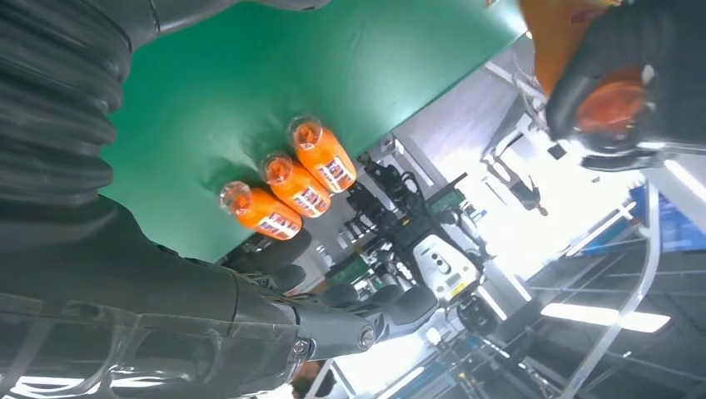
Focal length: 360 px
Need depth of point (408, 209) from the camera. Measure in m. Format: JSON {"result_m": 2.03}
